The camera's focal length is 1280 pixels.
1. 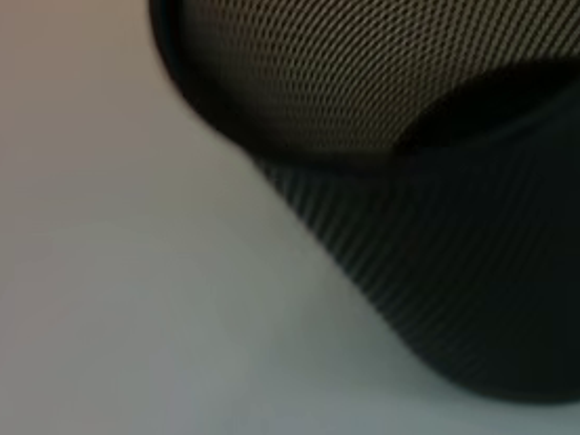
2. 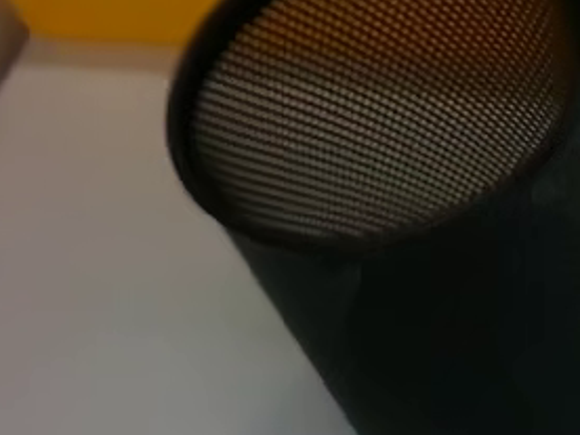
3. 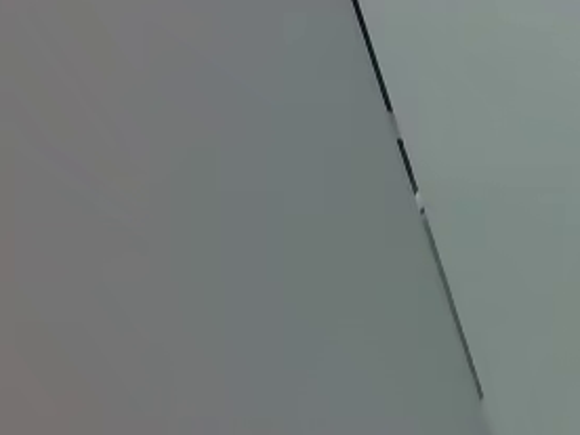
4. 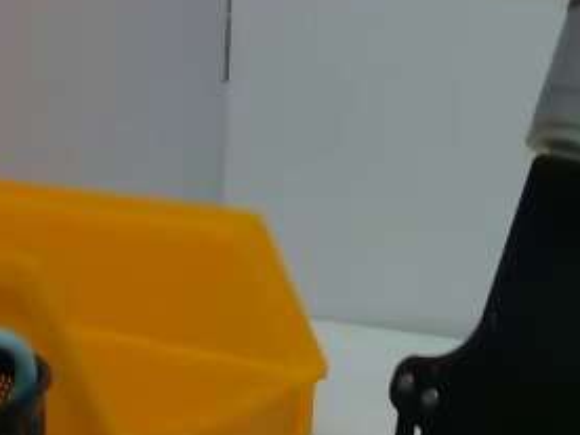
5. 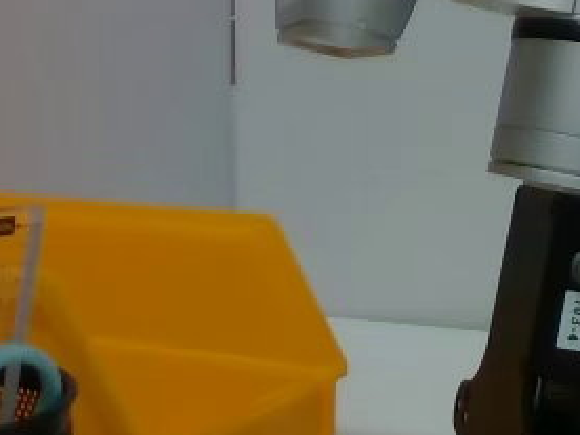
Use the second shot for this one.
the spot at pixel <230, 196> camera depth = 24.0 centimetres
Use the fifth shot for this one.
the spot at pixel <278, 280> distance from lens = 51.9 centimetres
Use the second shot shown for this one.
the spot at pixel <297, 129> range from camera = 26.8 centimetres
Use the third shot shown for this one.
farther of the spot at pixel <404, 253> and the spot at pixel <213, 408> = The spot at pixel <404, 253>
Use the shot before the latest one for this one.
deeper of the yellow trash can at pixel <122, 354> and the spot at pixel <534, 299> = The yellow trash can at pixel <122, 354>
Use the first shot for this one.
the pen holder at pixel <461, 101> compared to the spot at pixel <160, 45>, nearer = The spot at pixel <160, 45>
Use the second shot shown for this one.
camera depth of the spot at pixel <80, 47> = 43.3 centimetres
